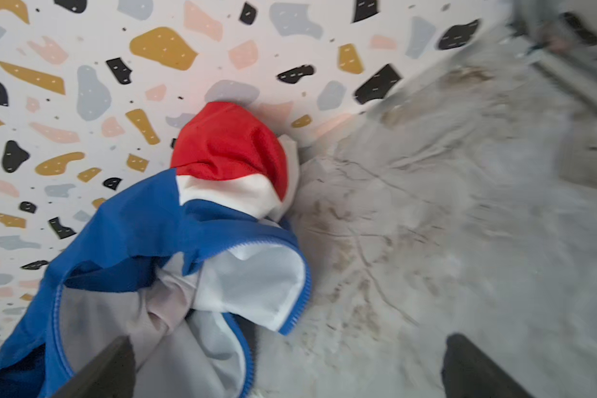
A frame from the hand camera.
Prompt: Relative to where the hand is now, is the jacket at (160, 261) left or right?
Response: I'm going with left.

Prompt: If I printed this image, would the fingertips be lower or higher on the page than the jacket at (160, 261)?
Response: The fingertips are lower in the image.

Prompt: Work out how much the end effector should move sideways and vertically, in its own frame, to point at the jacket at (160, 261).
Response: Go 12.4 centimeters to the left and 13.1 centimeters down.

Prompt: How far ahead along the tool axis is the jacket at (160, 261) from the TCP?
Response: Roughly 18.3 centimeters.

